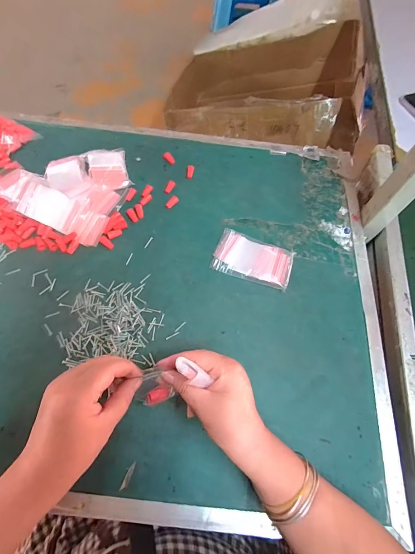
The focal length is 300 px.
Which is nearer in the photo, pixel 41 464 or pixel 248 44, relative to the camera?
pixel 41 464

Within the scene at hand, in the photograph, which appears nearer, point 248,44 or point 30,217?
point 30,217

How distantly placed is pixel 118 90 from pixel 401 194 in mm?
2252

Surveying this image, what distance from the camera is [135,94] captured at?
209.3 cm

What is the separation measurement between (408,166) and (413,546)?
44.4 cm

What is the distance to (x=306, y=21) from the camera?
3.362 feet

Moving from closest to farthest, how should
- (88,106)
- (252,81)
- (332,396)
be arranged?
(332,396)
(252,81)
(88,106)

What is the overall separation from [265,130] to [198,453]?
0.96 meters

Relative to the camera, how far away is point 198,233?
18.77 inches

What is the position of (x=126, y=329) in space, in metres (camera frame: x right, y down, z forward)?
(-0.109, 0.071, 0.400)

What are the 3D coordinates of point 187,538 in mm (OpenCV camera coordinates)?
(-22, 285, 325)

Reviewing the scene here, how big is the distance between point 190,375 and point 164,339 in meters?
0.13

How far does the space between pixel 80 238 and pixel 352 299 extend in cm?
42.3

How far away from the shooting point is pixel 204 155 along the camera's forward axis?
55.1cm

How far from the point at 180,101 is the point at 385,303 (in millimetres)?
1243

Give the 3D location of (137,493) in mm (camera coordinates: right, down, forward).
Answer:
(-78, 239, 329)

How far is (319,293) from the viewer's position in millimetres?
439

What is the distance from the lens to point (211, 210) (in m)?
0.50

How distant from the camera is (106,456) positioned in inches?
13.16

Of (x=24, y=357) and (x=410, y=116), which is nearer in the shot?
(x=24, y=357)

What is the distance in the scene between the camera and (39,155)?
1.783 ft

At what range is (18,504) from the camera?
23.5cm

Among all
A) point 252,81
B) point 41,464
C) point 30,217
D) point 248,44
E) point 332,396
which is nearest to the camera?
point 41,464
